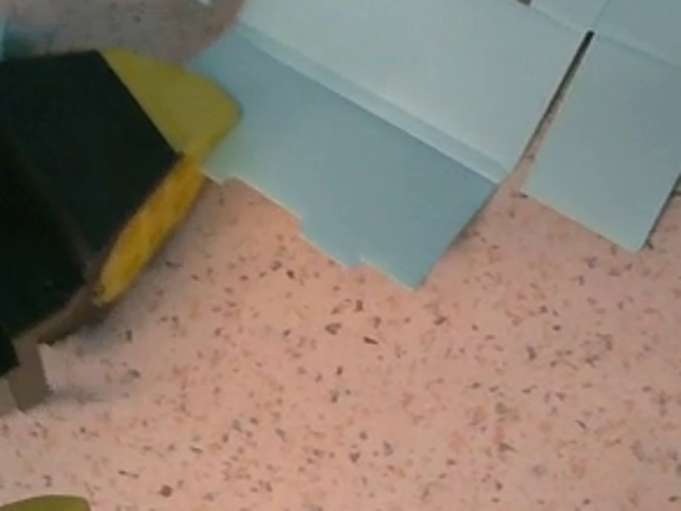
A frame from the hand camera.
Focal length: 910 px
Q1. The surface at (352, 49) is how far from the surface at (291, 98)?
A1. 1 inch.

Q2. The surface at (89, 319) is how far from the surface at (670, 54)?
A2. 8 inches.

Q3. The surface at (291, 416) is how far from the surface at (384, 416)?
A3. 1 inch.

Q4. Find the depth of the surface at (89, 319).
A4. 12 inches.

